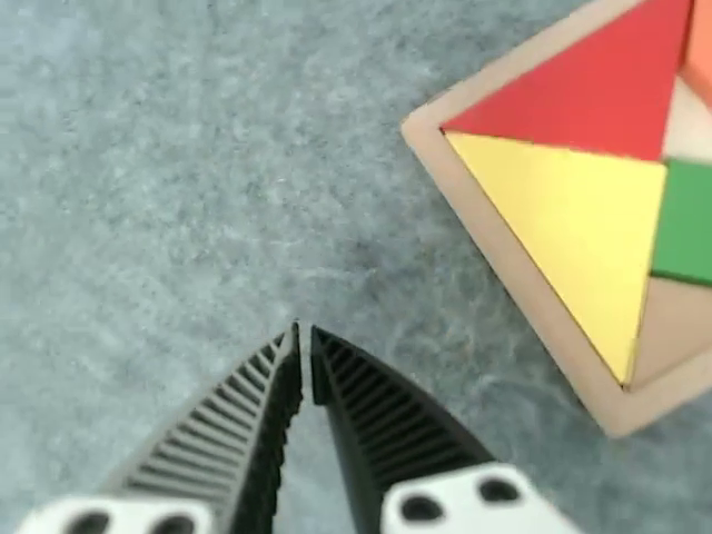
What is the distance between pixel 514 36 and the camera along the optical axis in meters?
0.181

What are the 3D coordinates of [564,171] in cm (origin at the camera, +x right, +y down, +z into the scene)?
(6.7, -3.1, 16.1)

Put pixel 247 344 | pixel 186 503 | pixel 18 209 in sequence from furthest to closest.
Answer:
pixel 18 209 → pixel 247 344 → pixel 186 503

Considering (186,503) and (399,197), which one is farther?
(399,197)

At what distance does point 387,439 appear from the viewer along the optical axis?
0.089m

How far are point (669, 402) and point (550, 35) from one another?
4.80 inches

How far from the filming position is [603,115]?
0.531 ft

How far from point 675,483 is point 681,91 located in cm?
12.2

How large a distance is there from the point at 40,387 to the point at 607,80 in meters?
0.227

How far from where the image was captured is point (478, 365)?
16.2cm

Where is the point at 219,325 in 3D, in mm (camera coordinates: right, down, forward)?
(-48, 20, 180)

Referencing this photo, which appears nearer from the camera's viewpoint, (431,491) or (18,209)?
(431,491)

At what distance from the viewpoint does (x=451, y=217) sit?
0.172 metres

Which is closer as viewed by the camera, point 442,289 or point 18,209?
point 442,289

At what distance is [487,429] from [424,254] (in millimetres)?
60

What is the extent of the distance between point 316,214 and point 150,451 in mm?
112

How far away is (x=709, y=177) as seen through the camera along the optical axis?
15.3cm

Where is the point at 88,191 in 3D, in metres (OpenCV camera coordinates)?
(-0.106, -0.031, 0.201)

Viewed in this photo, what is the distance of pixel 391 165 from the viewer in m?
0.180

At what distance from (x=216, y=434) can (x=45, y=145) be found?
7.06 inches

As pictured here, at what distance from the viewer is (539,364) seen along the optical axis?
159mm

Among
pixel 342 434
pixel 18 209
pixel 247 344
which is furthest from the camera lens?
pixel 18 209

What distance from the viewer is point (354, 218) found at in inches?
7.04
